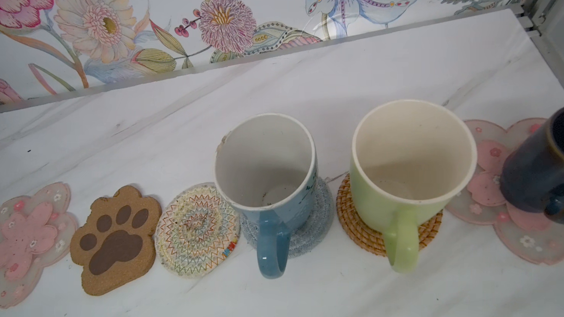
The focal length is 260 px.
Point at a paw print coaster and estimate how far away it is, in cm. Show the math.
Pixel: (112, 245)
Endpoints: (72, 259), (158, 219)
Apparent size = √((158 − 72)² + (259 − 219)²) = 95 px
Physical size ≈ 11.5 cm
Distance from the camera = focal length × physical size / apparent size = 260 × 11.5 / 95 = 31.5 cm
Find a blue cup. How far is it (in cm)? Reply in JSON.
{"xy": [267, 154], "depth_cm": 25.0}
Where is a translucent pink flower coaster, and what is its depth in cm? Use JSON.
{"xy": [539, 240], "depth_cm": 24.0}
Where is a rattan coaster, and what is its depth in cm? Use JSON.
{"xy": [369, 238], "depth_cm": 26.5}
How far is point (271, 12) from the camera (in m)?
0.40
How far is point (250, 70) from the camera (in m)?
0.40
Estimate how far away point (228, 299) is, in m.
0.27
